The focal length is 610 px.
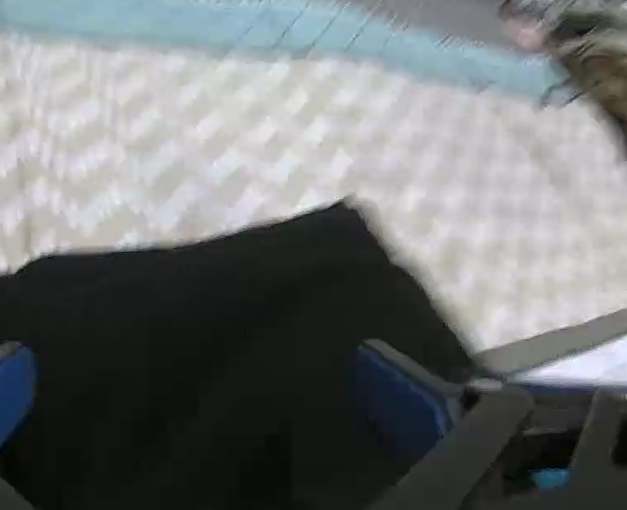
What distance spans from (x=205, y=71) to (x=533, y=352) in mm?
288

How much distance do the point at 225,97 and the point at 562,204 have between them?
0.308 metres

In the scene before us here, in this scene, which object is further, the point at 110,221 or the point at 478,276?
the point at 478,276

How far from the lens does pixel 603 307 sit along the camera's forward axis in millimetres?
423

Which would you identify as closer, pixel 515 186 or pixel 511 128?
pixel 515 186

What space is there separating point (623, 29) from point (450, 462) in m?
0.797

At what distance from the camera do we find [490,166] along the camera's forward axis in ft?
1.618

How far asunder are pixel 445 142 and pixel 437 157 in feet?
0.094

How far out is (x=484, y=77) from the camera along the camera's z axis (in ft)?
2.083

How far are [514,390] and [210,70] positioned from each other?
36.3 centimetres

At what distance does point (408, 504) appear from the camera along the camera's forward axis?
0.233 ft

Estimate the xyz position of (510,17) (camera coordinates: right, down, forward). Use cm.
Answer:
(30.9, -34.6, 84.0)

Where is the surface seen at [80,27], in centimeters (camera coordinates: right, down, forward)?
(-16.0, -16.0, 38.4)

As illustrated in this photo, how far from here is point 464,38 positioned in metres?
0.689

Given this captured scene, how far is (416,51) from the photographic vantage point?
59.3cm

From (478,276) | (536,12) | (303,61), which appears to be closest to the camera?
(478,276)

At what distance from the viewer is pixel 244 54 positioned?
17.50 inches

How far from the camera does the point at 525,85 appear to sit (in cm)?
67.5

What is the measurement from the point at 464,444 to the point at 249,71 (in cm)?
38.9

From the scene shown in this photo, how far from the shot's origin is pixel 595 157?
622 mm

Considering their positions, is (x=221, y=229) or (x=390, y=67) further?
(x=390, y=67)

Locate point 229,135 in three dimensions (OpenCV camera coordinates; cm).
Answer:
(-5.2, -7.4, 37.3)

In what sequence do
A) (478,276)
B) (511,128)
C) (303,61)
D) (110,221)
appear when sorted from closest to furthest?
1. (110,221)
2. (478,276)
3. (303,61)
4. (511,128)
